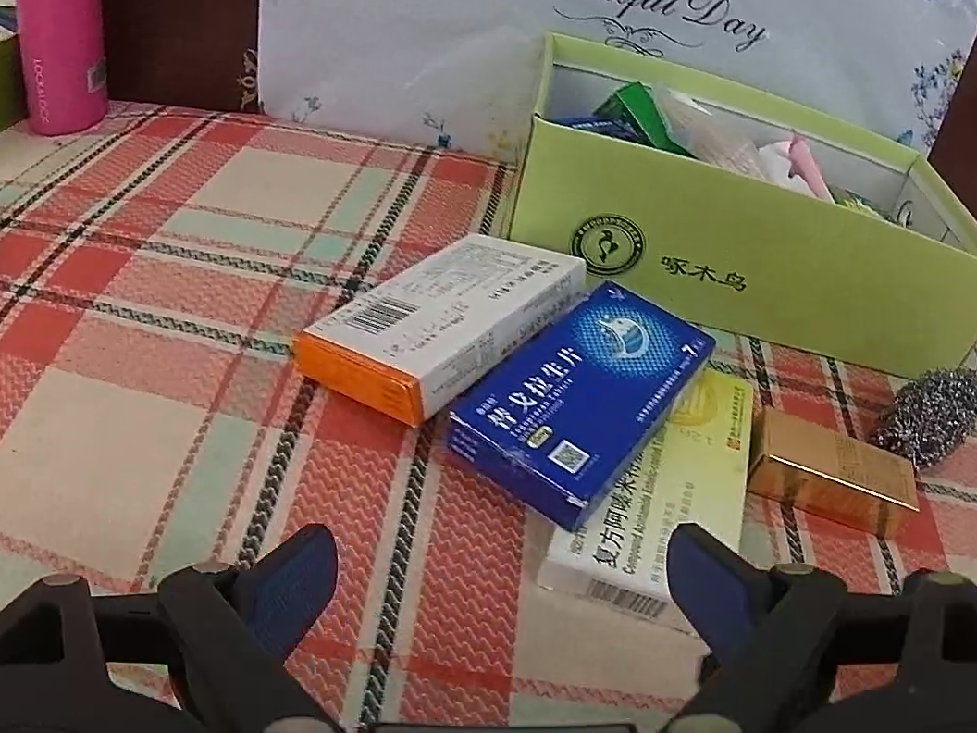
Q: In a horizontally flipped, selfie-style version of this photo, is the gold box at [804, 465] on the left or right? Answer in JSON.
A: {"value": "left"}
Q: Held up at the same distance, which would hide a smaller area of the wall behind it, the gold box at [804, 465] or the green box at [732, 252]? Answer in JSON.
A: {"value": "the gold box"}
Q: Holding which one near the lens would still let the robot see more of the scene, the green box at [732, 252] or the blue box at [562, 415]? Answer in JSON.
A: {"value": "the blue box"}
